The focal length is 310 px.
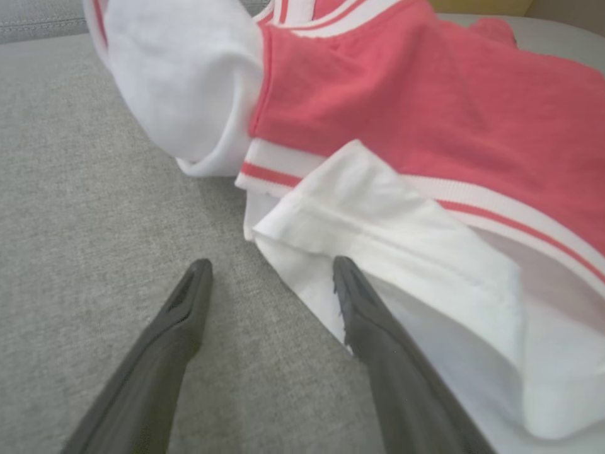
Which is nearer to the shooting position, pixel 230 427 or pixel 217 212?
pixel 230 427

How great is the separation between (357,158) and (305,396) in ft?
0.245

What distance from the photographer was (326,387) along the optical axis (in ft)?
0.298

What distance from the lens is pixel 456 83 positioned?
0.119 m

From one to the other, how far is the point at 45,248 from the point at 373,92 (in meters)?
0.124

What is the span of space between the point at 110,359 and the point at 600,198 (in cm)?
17.6

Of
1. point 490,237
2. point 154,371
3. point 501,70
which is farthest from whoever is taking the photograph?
point 501,70

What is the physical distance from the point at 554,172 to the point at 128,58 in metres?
0.152

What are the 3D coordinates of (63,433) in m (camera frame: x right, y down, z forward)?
(-0.063, 0.054, 0.070)

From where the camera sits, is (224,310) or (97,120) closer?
(224,310)

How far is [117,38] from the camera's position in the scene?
8.3cm

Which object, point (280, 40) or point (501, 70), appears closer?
point (280, 40)

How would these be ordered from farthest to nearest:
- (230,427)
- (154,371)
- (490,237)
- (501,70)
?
(501,70) > (490,237) > (230,427) > (154,371)

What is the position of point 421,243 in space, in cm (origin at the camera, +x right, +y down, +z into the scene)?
(3.7, 0.5, 9.9)

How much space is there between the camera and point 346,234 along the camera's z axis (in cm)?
10.5

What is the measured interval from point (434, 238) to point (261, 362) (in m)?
0.065

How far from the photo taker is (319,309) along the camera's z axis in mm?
103

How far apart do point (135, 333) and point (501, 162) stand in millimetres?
137

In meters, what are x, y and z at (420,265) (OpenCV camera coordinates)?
(0.036, 0.012, 0.097)

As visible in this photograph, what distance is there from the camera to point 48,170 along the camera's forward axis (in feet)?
0.390

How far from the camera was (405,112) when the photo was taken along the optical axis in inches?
4.46

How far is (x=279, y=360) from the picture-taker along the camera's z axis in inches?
3.63

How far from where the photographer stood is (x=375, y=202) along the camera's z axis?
0.340ft
